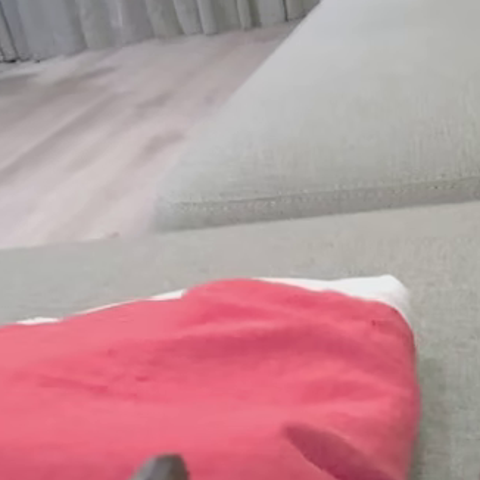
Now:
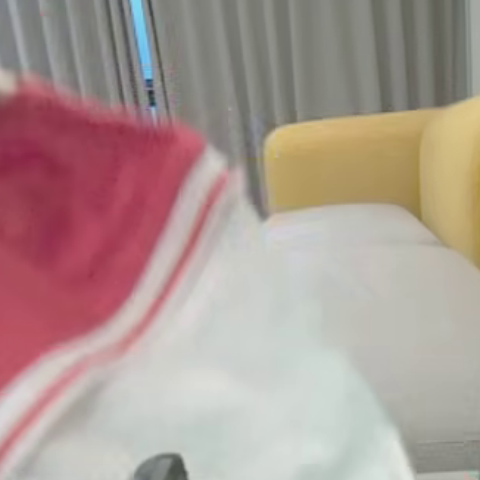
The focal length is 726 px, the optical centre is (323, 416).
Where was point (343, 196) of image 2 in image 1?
out of view
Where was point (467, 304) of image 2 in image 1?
out of view
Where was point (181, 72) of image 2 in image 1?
out of view
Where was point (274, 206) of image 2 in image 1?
out of view
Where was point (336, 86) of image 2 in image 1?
out of view
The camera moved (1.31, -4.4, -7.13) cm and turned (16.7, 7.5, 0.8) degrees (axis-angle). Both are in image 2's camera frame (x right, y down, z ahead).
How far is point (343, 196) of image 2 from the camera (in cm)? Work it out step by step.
Match in image 1: out of view, so can't triangulate
Depth by eye ≈ 278.3 cm
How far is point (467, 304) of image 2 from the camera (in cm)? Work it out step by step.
Match in image 1: out of view, so can't triangulate
Depth by eye ≈ 102.9 cm
